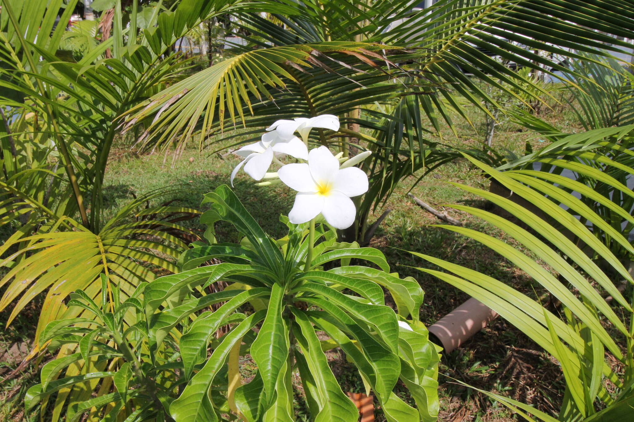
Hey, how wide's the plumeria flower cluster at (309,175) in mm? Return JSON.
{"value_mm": 131}
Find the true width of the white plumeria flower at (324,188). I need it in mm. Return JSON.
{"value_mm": 91}
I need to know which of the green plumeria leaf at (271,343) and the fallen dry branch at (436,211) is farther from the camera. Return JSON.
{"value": "fallen dry branch"}
